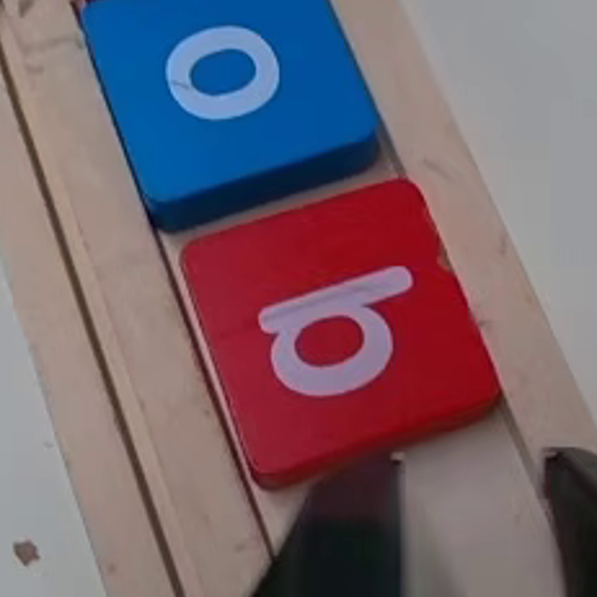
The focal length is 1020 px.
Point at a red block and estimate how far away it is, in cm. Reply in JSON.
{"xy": [342, 337], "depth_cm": 11.4}
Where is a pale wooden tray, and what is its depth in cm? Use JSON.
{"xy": [182, 531], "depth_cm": 11.3}
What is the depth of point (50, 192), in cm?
12.4
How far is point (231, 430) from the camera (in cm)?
11.4
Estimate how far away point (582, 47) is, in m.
0.15
